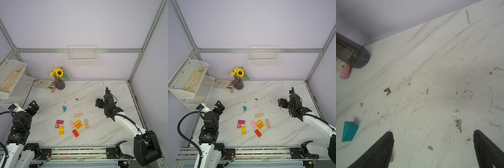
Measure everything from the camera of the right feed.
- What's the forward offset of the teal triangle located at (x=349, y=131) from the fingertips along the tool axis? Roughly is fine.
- 0.14m
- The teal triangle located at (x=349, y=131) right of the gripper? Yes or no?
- No
